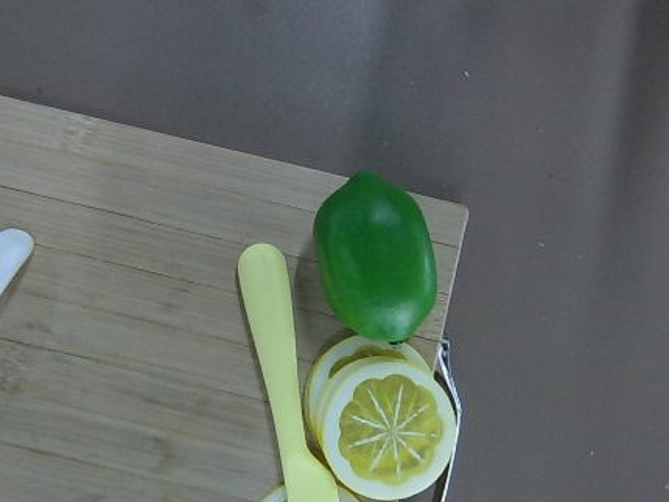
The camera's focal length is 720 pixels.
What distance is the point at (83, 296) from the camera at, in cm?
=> Approximately 32.0 cm.
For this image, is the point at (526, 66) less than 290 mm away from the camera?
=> No.
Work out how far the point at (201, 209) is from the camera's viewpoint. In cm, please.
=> Roughly 33.0 cm from the viewpoint.
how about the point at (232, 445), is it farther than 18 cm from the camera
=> Yes.
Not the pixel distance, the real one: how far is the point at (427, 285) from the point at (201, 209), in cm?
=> 11.0 cm
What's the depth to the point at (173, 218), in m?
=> About 0.329 m from the camera.
